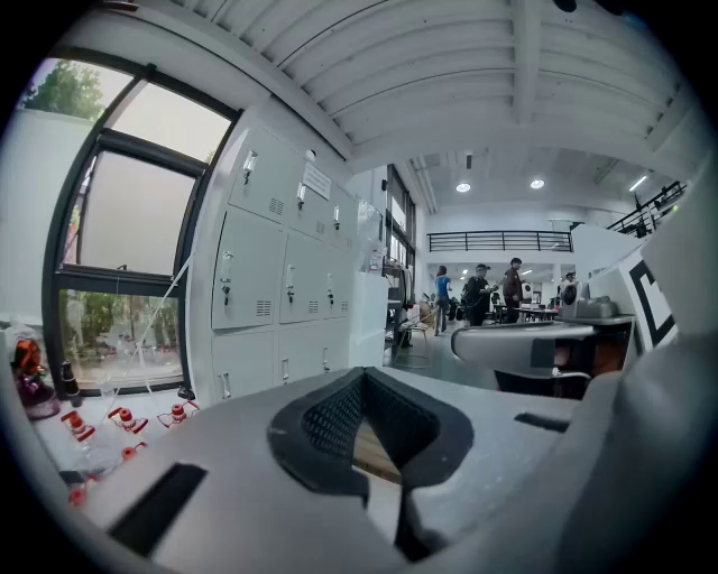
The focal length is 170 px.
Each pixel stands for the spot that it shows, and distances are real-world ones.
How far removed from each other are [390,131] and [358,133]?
374mm

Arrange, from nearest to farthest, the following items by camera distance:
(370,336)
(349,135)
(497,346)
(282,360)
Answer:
(497,346)
(282,360)
(370,336)
(349,135)

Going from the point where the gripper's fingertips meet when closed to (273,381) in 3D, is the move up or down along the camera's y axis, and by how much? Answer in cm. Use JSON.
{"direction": "down", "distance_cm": 39.2}

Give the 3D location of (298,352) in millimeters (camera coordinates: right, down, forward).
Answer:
(-318, 345, 814)

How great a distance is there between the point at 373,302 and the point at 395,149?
161.4 centimetres

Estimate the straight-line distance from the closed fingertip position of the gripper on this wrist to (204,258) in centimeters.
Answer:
65.7

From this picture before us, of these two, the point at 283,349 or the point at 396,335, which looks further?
the point at 396,335

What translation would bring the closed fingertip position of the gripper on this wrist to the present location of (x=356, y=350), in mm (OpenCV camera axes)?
(-40, 422, 1091)

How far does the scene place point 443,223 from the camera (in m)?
5.768

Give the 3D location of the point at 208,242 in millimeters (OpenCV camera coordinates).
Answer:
(-523, -148, 458)

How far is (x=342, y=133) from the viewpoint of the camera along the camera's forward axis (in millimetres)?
1537

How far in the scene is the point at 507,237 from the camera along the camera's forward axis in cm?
488.3

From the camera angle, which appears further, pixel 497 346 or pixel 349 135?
pixel 349 135

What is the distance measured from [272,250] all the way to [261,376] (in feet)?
1.806

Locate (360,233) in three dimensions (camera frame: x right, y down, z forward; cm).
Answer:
(0.1, -43.0, 136.0)

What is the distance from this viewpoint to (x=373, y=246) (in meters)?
1.537

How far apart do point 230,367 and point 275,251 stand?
505 millimetres

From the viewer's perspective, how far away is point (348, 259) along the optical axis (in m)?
1.175

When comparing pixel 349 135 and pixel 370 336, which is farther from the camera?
pixel 349 135

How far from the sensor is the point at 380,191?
8.747 ft

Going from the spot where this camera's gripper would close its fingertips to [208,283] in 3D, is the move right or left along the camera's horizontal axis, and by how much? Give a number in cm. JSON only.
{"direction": "left", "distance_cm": 51.7}

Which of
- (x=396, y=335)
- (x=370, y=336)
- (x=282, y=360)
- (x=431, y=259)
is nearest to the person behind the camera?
(x=282, y=360)

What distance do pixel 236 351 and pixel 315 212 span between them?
77.9cm

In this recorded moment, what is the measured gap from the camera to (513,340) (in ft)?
0.269

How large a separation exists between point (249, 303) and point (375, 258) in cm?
109.5

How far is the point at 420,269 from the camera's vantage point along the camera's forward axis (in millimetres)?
5371

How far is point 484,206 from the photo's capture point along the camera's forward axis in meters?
5.177
